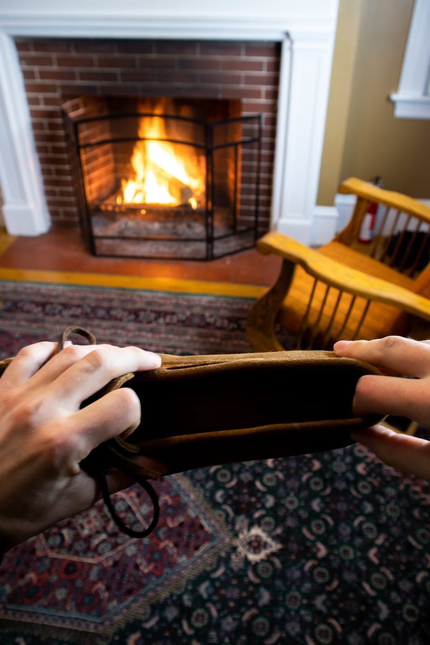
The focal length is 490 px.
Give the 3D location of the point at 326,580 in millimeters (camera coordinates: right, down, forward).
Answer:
(290, 671, 1295)

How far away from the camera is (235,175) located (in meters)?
2.68

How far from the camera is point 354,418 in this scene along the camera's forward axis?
61cm

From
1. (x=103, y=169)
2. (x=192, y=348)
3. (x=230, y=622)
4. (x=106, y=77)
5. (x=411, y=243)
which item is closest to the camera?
(x=230, y=622)

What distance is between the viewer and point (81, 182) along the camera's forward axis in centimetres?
259

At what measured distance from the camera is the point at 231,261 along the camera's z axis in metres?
2.76

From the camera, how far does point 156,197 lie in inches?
116

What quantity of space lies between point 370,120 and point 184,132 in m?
1.09

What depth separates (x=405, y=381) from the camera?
0.52m

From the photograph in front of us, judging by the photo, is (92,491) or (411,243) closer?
(92,491)

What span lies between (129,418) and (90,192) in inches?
107

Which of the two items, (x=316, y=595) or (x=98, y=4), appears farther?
(x=98, y=4)

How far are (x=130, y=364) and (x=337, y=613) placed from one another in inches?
41.5

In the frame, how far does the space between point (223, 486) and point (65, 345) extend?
108 centimetres

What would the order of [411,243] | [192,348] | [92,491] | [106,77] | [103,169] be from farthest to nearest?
[103,169], [106,77], [192,348], [411,243], [92,491]

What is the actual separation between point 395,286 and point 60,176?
2.20 metres

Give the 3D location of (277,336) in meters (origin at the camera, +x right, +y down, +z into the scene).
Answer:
(0.27, 0.06, 2.15)

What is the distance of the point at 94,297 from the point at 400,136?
1.88 m

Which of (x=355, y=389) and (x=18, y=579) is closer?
(x=355, y=389)

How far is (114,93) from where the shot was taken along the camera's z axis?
8.66 feet

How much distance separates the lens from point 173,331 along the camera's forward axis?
7.18 feet

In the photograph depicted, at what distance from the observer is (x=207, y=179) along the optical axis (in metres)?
2.46

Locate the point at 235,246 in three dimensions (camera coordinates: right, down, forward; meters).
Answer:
(0.12, -0.44, 2.88)
